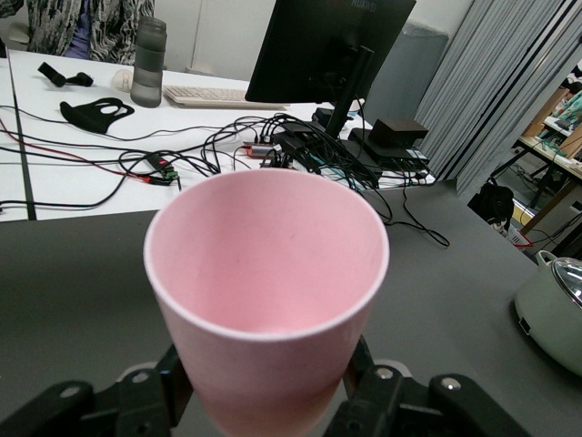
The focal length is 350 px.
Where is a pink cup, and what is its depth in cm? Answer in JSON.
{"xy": [267, 259], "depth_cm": 14.9}
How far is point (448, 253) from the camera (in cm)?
92.2
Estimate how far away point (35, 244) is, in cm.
53.0
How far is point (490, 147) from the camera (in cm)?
218.5
